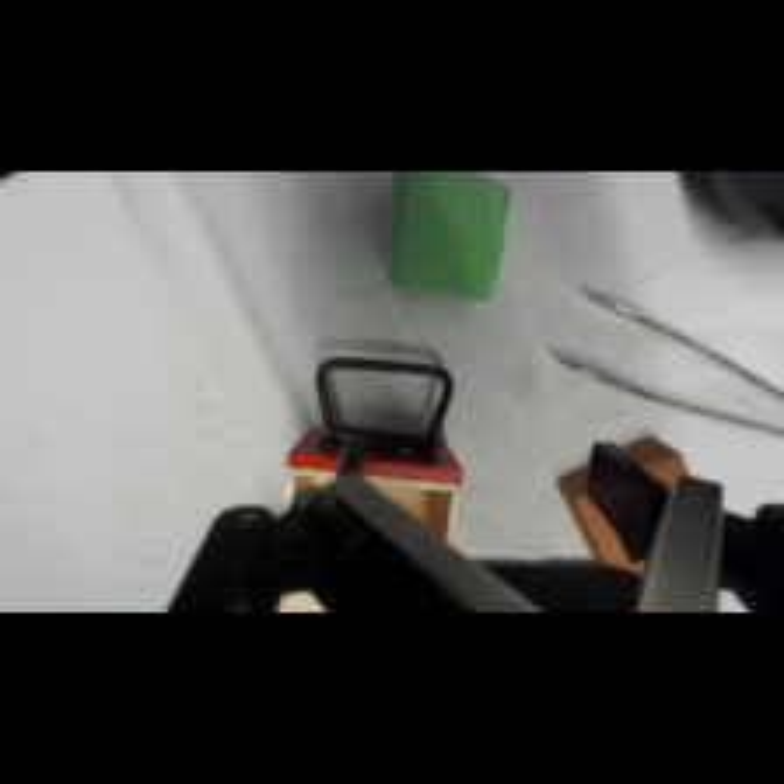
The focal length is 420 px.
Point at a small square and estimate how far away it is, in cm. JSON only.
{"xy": [449, 225], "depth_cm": 29.9}
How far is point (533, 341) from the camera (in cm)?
34.9
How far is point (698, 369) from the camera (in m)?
0.354
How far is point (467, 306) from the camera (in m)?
0.342
